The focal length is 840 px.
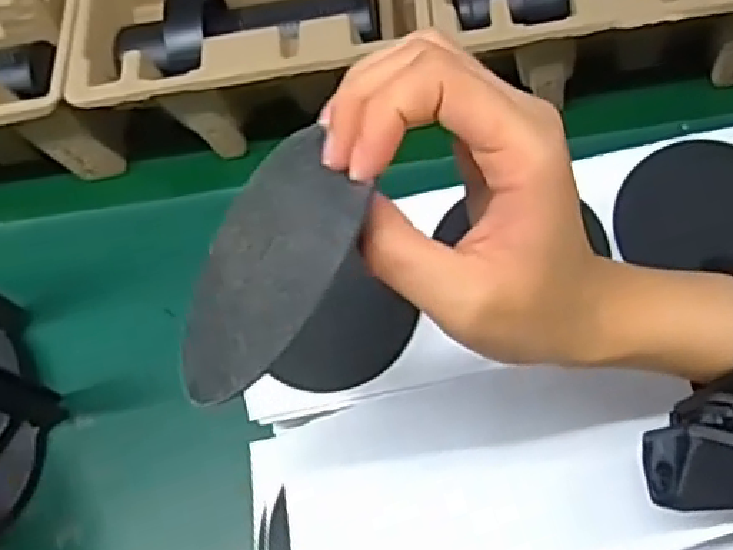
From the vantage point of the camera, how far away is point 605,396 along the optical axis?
378mm

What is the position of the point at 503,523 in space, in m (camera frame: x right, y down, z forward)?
(0.065, 0.114, 0.397)

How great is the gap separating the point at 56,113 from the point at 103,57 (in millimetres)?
49

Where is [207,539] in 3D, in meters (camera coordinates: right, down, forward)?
(-0.085, 0.145, 0.506)

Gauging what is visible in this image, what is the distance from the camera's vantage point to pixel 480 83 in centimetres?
23.6

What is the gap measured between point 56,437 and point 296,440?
0.20 meters

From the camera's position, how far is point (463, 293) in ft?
0.81

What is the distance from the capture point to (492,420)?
0.40 metres

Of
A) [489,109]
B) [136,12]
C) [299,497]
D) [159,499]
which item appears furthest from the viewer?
[136,12]

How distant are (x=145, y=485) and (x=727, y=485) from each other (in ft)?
1.13

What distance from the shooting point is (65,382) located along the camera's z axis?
57.5 centimetres

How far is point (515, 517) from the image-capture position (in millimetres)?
395

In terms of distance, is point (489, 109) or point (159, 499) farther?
point (159, 499)

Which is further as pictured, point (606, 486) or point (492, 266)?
point (606, 486)

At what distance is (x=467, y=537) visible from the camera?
0.40 meters

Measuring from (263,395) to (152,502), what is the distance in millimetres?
126

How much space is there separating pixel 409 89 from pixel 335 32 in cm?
28.6

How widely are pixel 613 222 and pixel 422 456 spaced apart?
15.3 cm

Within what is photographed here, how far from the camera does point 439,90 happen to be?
235 millimetres

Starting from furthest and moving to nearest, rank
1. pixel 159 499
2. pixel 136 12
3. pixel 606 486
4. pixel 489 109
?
pixel 136 12 → pixel 159 499 → pixel 606 486 → pixel 489 109

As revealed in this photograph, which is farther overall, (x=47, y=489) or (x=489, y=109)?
(x=47, y=489)

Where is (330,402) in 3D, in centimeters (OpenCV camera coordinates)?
(-1.6, 6.2, 43.5)

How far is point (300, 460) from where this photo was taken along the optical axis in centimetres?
42.6
